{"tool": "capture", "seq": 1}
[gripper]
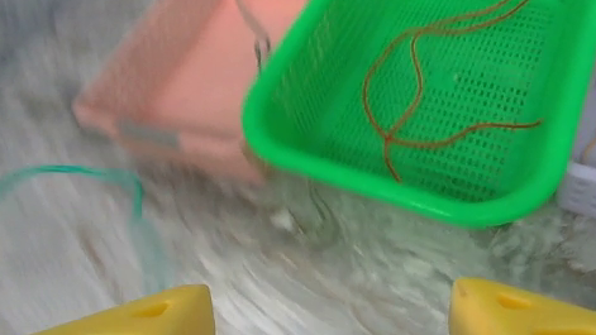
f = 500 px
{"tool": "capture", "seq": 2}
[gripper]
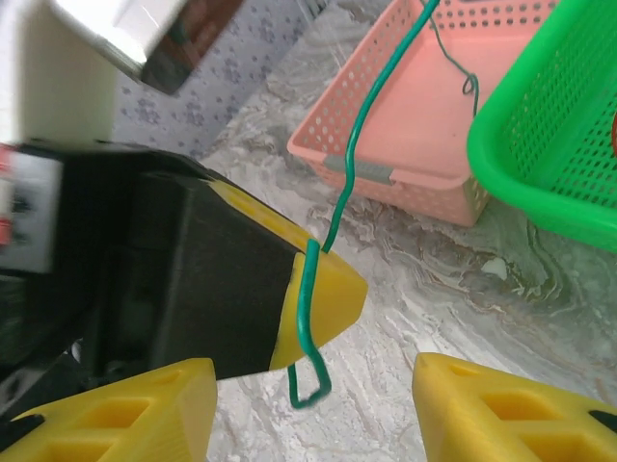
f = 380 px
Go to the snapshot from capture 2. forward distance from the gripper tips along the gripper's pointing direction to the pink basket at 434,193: 240 millimetres
